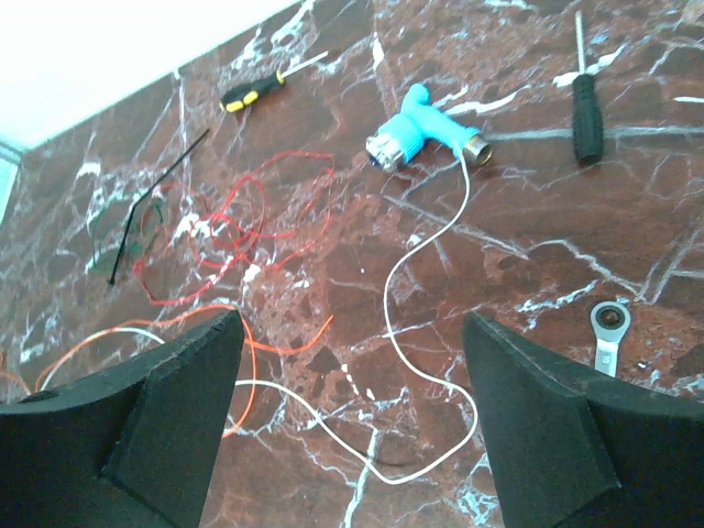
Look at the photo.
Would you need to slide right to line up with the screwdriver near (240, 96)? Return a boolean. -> false
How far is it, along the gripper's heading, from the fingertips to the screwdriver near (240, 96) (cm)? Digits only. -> 40.0
